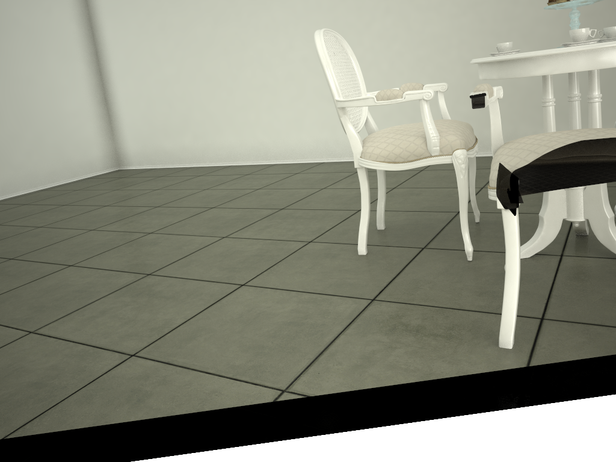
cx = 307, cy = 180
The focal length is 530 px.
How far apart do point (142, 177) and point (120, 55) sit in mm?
1691

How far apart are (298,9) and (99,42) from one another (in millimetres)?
2945

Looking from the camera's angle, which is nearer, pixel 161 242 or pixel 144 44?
pixel 161 242

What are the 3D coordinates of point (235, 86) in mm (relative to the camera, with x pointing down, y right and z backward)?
(-1021, -788, -5776)

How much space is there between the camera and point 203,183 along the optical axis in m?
5.04

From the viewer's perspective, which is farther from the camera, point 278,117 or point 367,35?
point 278,117

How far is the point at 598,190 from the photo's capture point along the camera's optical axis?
6.74ft

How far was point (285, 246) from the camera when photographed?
9.11 ft

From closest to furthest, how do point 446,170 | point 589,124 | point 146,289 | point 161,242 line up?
point 589,124 < point 146,289 < point 161,242 < point 446,170

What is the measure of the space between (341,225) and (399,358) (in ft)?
4.92

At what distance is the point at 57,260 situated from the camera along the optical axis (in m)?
3.06

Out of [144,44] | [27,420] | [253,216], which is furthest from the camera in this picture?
[144,44]

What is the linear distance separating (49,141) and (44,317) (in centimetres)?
453

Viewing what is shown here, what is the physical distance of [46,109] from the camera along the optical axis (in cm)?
617

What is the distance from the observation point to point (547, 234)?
85.5 inches

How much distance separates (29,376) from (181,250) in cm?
125

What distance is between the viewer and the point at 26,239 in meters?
3.69

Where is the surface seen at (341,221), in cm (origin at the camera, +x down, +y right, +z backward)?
(24, 20, -312)

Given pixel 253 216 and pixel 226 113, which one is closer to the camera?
pixel 253 216

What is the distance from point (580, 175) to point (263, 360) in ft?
3.70

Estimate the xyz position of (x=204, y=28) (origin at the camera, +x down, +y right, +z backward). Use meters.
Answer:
(-1.67, -1.14, -5.81)

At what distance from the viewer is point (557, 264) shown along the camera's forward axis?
2092 mm

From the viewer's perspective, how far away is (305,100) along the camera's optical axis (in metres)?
5.37
